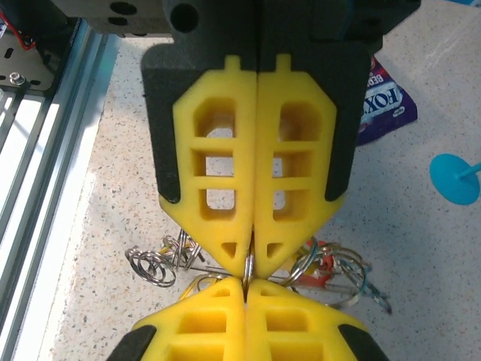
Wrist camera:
**Tell me the sideways offset of the purple snack wrapper relative to the end effector.
A) right: 193 millimeters
B) left: 193 millimeters**
A

**What's the forward offset of the purple snack wrapper from the fingertips along the tool axis?
A) 3007 millimeters
B) 324 millimeters
C) 681 millimeters
D) 1431 millimeters**
B

